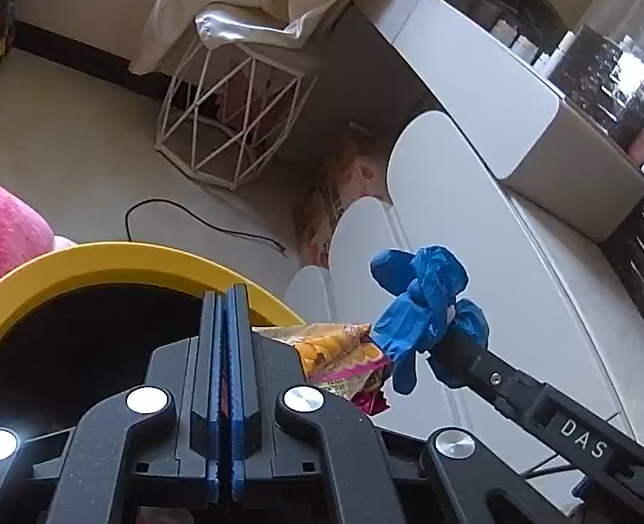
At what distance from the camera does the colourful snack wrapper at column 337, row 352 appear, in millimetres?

145

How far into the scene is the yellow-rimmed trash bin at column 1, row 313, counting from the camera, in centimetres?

20.6

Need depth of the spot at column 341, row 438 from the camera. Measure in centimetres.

7.6

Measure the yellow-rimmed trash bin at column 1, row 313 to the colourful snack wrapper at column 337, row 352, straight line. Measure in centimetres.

17.6

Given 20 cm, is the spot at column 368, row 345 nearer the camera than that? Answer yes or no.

yes

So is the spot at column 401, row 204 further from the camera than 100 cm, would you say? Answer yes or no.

no

